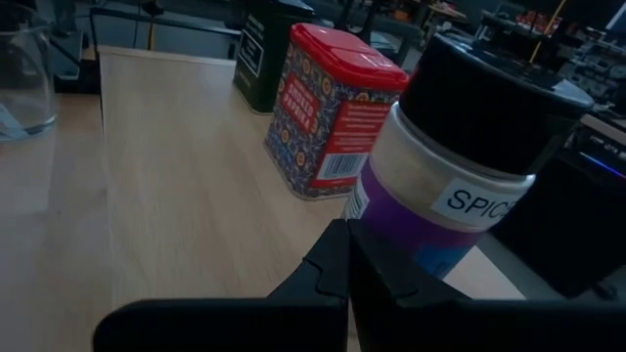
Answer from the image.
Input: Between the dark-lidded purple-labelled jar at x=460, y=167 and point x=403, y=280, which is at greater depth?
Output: The dark-lidded purple-labelled jar at x=460, y=167
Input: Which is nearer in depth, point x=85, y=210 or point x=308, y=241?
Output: Point x=308, y=241
